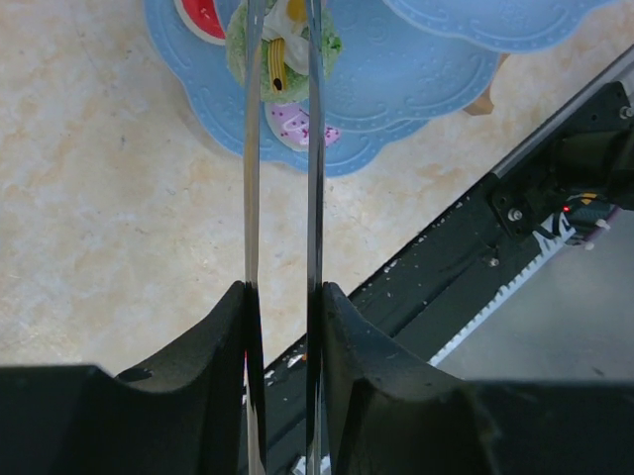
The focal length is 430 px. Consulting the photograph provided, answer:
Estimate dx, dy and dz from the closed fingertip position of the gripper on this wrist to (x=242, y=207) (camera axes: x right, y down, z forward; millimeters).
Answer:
(-52, -45, 209)

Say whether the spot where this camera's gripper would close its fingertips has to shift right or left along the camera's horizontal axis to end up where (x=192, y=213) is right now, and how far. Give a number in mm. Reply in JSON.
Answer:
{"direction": "left", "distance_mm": 91}

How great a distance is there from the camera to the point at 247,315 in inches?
4.91

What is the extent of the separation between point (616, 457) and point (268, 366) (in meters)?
0.386

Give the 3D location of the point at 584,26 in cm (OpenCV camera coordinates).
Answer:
(27.4, -21.7, 45.6)

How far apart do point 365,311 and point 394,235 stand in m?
0.080

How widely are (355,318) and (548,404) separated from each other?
78 millimetres

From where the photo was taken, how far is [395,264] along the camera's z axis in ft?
1.398

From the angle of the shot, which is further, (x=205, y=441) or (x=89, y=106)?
(x=89, y=106)

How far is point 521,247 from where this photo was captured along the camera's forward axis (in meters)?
0.476

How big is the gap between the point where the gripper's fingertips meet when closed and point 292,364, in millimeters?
275

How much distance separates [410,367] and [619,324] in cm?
61.2

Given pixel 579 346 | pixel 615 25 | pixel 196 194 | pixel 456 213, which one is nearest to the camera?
pixel 196 194

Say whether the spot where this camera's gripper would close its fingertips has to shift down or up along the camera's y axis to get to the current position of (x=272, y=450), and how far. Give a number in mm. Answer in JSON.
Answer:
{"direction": "down", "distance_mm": 185}

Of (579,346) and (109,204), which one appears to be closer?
(109,204)

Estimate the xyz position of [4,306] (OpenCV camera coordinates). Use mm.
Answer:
(-236, 52, 303)

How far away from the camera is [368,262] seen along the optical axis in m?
0.415

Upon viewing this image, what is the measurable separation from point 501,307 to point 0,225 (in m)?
0.481

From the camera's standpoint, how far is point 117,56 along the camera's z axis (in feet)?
0.991

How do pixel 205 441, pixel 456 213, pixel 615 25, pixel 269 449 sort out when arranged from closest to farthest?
pixel 205 441
pixel 269 449
pixel 456 213
pixel 615 25

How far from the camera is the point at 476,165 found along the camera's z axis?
1.447 feet

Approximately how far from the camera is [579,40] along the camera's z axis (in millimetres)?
458

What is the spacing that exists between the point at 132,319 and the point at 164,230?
7.9 cm

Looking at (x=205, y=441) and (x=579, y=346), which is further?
(x=579, y=346)

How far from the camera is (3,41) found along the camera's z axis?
27.3 centimetres

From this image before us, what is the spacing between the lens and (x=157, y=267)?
34.1 cm

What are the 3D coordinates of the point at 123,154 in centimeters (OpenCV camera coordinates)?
(-14.8, -6.3, 31.6)
